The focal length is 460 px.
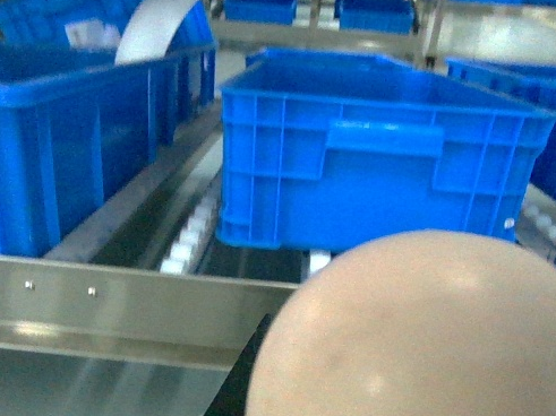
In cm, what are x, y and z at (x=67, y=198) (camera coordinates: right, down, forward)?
(-21.5, -1.0, 46.3)

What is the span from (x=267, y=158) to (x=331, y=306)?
36.9 cm

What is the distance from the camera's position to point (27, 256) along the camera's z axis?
1.360 feet

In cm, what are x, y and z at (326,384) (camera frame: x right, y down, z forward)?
(0.8, 2.8, 7.1)

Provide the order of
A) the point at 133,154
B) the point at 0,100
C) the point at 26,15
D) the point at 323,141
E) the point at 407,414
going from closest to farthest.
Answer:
the point at 407,414
the point at 0,100
the point at 323,141
the point at 133,154
the point at 26,15

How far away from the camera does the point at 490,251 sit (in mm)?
81

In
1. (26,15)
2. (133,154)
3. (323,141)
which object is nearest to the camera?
(323,141)

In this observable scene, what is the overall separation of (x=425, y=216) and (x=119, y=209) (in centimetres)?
34.2

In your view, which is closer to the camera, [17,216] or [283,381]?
[283,381]

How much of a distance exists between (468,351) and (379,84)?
2.652 feet

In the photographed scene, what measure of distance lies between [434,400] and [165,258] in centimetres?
43.4

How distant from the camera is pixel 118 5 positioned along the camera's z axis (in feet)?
2.700

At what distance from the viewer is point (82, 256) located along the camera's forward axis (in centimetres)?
42.8

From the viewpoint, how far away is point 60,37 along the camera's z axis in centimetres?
83.9

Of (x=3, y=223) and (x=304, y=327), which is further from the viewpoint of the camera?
(x=3, y=223)

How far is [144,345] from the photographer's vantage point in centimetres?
43.0

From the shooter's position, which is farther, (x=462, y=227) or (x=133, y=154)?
(x=133, y=154)

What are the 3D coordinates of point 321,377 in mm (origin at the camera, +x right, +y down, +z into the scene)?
(7, 27, 73)

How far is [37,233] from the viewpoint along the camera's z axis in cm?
41.6

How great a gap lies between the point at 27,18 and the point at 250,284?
732 millimetres

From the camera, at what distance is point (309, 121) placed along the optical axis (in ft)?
1.377

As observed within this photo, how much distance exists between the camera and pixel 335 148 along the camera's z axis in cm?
41.5
